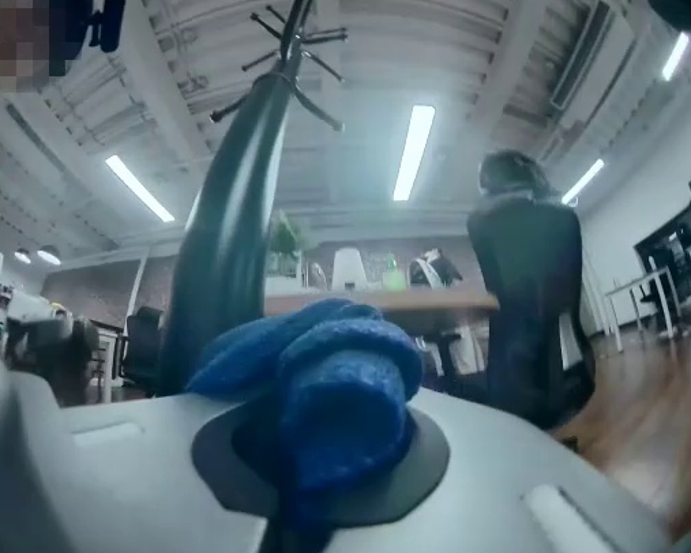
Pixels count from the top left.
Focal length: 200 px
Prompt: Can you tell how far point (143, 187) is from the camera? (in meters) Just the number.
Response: 1.623

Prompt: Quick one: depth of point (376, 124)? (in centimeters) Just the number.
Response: 201.3

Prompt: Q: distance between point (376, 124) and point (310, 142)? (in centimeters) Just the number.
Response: 80.7

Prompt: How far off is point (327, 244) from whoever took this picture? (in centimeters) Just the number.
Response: 315.3

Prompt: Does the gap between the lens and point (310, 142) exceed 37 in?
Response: Yes

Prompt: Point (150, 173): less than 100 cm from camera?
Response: No

